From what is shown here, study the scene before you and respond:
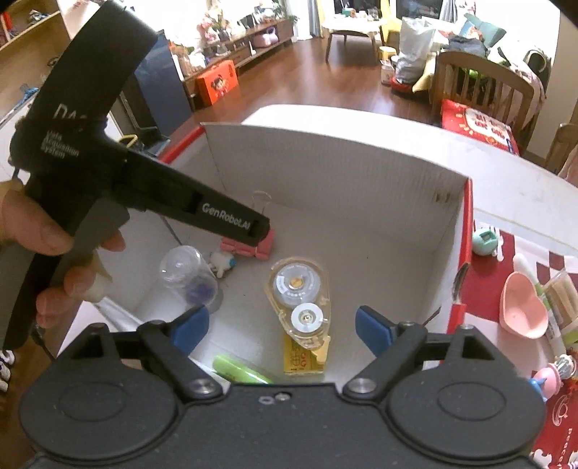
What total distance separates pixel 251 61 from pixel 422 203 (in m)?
3.443

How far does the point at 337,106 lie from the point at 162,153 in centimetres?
142.3

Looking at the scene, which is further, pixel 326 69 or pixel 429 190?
pixel 326 69

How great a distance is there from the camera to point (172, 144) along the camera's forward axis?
73.48 inches

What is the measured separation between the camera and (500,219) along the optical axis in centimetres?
27.1

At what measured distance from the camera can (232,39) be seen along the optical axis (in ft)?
7.483

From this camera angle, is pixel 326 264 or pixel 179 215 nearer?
pixel 179 215

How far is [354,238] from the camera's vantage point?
28.4 cm

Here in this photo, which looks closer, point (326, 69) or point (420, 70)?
point (420, 70)

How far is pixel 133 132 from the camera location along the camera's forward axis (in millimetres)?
1811

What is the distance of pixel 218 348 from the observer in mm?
236

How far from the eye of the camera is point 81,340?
6.9cm

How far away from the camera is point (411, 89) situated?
183.3cm

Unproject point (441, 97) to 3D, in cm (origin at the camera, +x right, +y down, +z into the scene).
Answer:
(67.7, -64.1, 88.0)

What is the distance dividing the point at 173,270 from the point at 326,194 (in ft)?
0.556

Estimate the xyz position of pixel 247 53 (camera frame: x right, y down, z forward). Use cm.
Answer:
(-41.7, -227.1, 254.0)

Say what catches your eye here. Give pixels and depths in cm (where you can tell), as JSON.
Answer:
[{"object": "red-and-white cloth", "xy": [486, 284], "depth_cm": 22.8}, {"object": "pink heart-shaped dish", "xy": [523, 307]}, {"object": "clear correction-tape dispenser", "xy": [300, 298]}, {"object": "yellow card", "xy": [300, 355], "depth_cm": 19.3}, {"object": "clear plastic capsule", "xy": [187, 276]}, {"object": "teal toy", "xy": [485, 241], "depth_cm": 23.6}]

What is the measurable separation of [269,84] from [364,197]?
2590 mm
